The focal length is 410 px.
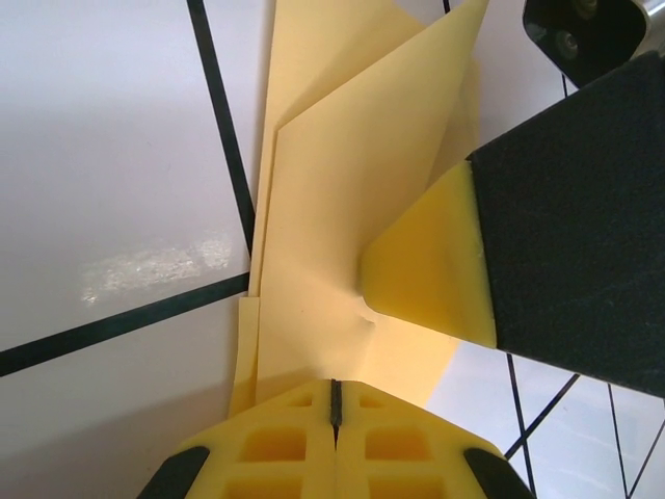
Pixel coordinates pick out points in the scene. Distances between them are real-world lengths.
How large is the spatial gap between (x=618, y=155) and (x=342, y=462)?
0.208ft

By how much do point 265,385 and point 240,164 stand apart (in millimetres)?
51

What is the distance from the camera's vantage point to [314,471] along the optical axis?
0.06 meters

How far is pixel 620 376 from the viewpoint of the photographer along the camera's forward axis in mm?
61

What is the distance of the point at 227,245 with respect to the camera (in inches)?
3.62

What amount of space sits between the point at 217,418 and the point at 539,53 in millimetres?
214

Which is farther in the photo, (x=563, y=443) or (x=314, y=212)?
(x=563, y=443)

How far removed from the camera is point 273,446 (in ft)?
0.24

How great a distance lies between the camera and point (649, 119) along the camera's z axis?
0.06 meters

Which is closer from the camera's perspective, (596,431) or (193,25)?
(193,25)

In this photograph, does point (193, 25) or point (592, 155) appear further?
point (193, 25)

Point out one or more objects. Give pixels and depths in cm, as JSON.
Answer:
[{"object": "paper", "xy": [343, 177], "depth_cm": 11.4}]

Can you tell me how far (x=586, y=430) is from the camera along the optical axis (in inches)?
8.36

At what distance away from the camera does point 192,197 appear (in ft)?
0.29

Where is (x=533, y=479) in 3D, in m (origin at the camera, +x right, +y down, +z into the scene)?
(0.087, 0.098, 0.175)

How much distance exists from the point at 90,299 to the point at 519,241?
0.08 m

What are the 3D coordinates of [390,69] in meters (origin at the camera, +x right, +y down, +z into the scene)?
(0.019, -0.057, 0.128)

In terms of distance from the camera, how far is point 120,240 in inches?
3.07
